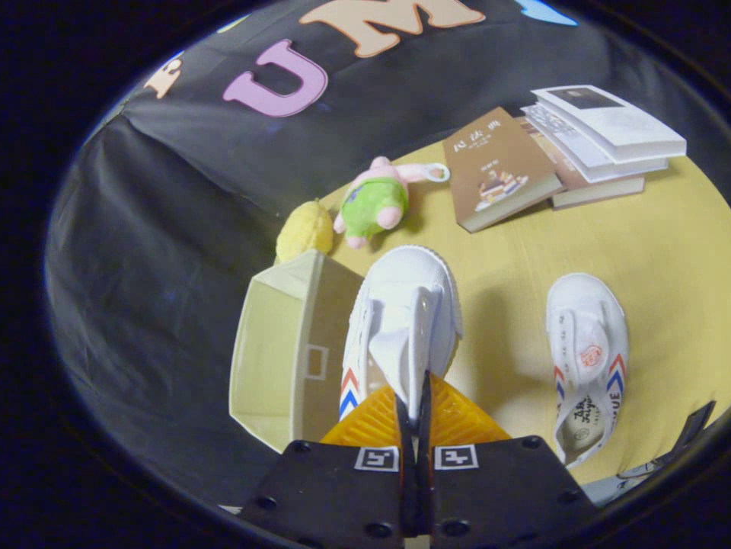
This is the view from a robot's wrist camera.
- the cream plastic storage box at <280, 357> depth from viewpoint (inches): 16.1
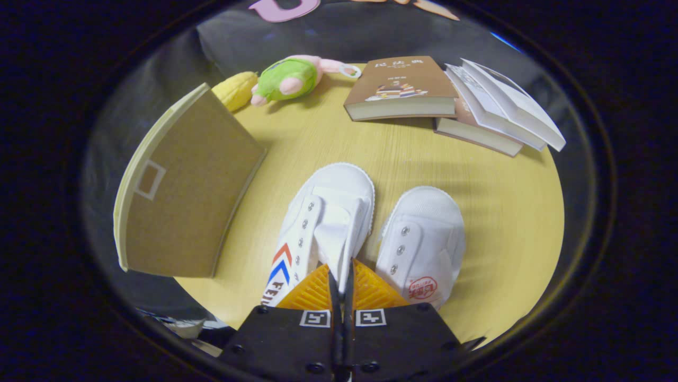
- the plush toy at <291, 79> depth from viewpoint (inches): 8.8
